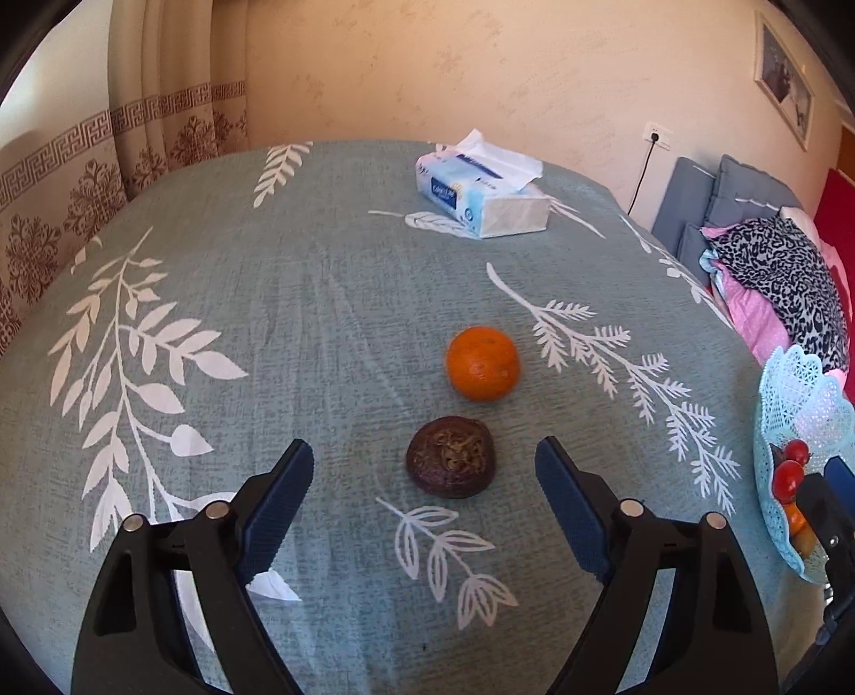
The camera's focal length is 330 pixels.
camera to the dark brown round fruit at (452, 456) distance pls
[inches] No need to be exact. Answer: 5 in.
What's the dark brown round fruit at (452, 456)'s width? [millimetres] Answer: 40 mm.
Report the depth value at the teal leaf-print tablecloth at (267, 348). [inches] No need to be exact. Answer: 7 in.
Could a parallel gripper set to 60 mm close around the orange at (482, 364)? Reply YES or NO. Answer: YES.
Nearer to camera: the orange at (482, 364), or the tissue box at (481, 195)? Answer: The orange.
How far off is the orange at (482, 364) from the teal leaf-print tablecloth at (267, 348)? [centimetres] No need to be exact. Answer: 12 cm.
